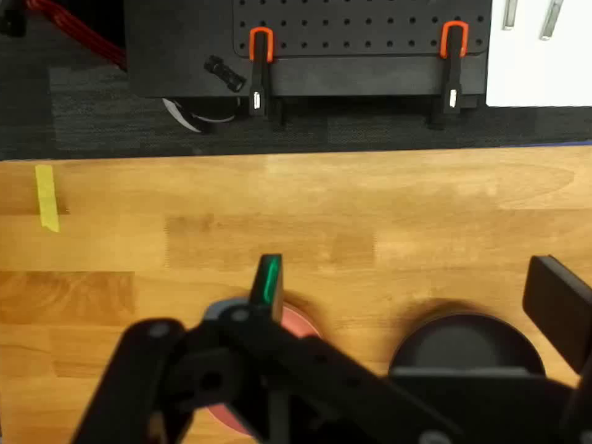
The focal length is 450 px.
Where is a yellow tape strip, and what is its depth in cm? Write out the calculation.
Position in the image: (44, 173)
Opposite edges: (43, 164), (51, 229)
Size in pixels = √((51 − 43)² + (229 − 164)²) = 65 px
Actual size ≈ 8.8 cm
Distance from the camera = focal length × actual size / size in pixels = 450 × 8.8 / 65 = 60.9 cm
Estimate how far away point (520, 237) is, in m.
0.539
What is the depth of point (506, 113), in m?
1.262
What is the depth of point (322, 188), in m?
0.560
